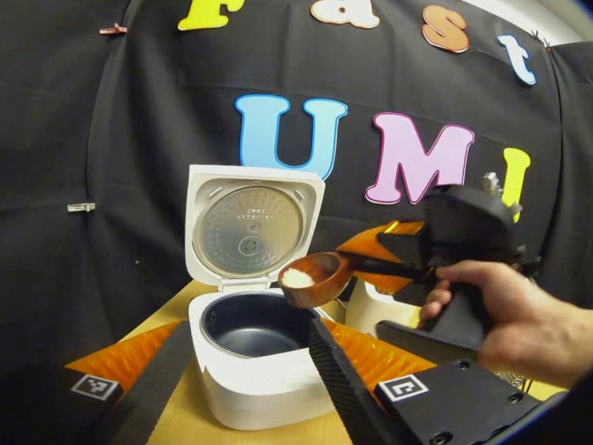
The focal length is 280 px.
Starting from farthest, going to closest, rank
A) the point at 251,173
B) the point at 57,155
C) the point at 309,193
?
the point at 57,155, the point at 309,193, the point at 251,173

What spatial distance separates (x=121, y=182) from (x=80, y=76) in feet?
1.50

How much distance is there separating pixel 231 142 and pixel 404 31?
0.73 meters

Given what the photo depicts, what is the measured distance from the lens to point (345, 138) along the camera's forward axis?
743 mm

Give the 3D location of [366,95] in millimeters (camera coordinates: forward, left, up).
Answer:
(709, -226, 417)

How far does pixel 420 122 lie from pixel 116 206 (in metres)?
1.04

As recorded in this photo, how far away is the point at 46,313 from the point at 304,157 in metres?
1.02

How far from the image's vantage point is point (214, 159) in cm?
74.7

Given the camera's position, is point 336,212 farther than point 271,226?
Yes

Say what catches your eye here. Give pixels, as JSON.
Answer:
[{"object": "white rice cooker", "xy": [259, 391]}, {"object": "little white rice", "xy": [299, 278]}]

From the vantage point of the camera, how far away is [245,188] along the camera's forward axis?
1.354 feet

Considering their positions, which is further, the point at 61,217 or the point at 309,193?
the point at 61,217

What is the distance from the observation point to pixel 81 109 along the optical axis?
600 millimetres

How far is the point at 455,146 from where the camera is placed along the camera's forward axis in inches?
28.60

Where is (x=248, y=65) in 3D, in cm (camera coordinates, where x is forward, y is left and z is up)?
(67.3, 12.3, 52.7)

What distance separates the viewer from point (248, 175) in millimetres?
392

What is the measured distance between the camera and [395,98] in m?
0.71

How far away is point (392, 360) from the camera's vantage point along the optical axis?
0.10 metres
